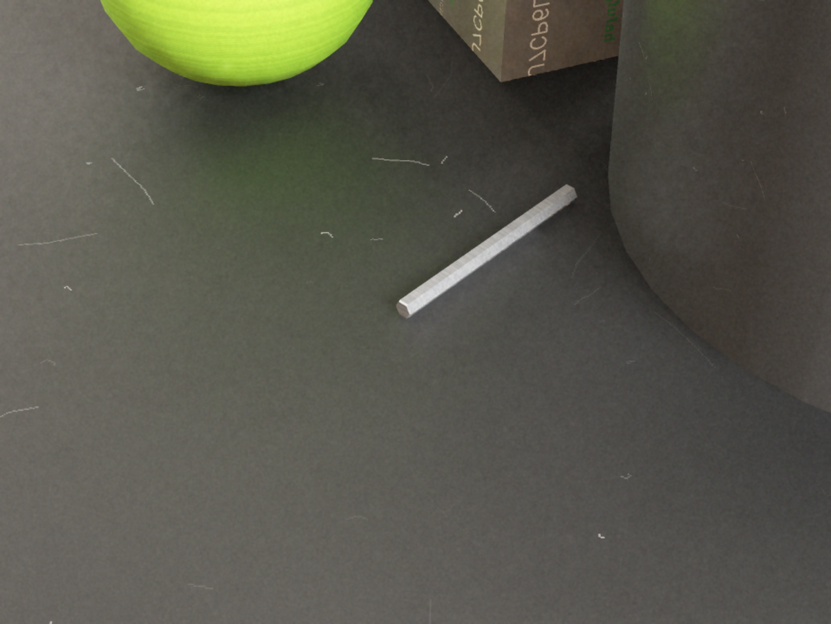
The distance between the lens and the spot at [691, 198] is three hundred eighty-one millimetres.
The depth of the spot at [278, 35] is four hundred forty millimetres.
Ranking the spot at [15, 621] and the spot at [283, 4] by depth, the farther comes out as the spot at [283, 4].
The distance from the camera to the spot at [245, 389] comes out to three hundred seventy-nine millimetres.
